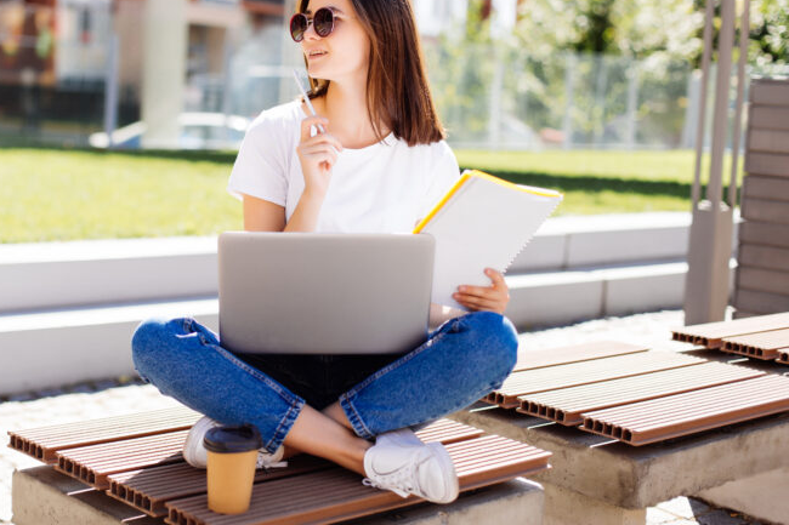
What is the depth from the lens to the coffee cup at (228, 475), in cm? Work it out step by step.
Edge pixels: (231, 426), (233, 515)
Real size parallel to the image plane ≈ 18.3 cm
Apparent size = √((233 − 231)² + (515 − 426)²) = 89 px
Focal length ≈ 1080 px
Distance from the camera = focal length × real size ÷ apparent size = 1080 × 18.3 ÷ 89 = 222.1 cm
